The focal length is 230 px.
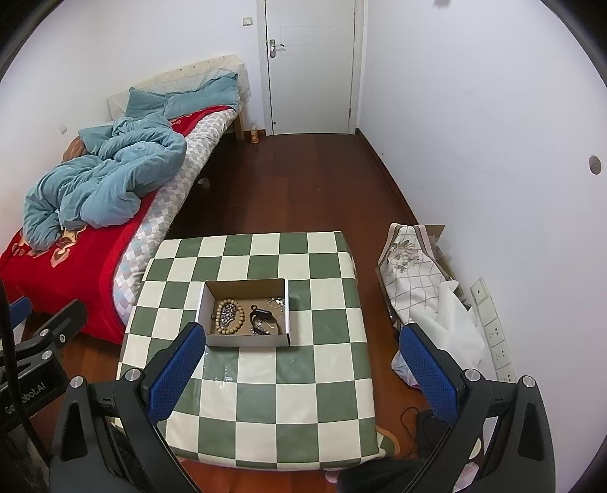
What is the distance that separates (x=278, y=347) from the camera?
0.447 metres

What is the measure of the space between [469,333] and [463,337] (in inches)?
1.30

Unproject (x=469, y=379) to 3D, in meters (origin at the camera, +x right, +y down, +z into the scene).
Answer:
(0.063, 0.046, 0.062)

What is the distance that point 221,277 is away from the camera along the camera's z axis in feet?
1.829

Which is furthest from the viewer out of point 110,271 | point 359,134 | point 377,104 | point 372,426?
point 359,134

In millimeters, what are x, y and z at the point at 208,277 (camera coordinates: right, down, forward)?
(-237, 50, 556)

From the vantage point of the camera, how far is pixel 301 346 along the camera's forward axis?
1.471ft

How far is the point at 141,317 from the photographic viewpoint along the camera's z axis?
0.475m

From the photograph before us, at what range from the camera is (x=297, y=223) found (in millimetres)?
1336

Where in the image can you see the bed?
(22, 261)

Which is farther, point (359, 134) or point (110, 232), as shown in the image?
point (359, 134)

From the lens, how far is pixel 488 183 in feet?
2.019

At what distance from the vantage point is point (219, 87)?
5.127ft

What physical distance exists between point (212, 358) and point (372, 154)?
1976 millimetres

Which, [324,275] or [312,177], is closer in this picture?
[324,275]

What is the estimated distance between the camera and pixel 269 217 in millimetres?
1370

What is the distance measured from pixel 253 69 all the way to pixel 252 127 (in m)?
0.637

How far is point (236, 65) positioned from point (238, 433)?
7.957 feet
